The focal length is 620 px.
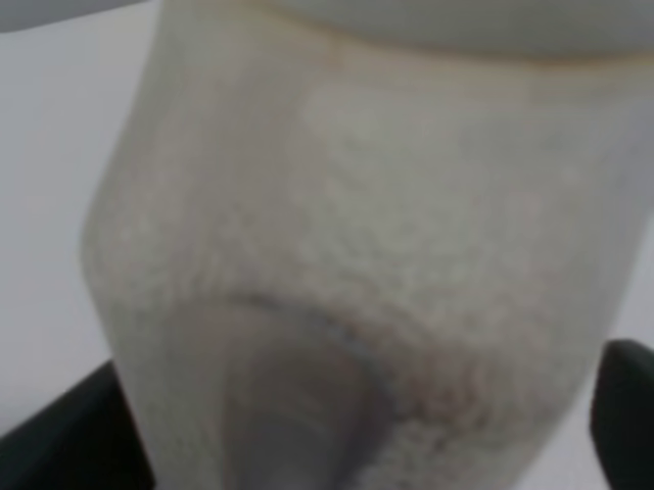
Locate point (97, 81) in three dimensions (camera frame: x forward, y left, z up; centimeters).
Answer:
(22.7, 8.3, 5.8)

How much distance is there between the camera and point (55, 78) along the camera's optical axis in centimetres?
22.4

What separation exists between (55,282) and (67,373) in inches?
1.09

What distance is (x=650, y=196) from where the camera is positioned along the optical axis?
22.6cm

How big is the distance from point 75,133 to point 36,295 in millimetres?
70

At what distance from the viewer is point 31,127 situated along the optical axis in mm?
198

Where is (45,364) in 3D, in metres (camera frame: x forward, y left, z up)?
(0.134, 0.060, -0.026)

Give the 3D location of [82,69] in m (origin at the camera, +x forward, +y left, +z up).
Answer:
(0.231, 0.090, 0.063)

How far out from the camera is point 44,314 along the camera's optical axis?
0.144 m

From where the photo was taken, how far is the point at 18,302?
0.478ft

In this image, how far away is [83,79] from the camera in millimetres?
227

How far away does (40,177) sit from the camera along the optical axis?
18.0 cm

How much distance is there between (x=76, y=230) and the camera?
6.54 inches

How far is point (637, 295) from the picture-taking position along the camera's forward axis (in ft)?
0.590

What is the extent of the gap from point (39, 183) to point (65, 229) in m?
0.022

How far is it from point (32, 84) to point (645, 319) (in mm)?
209
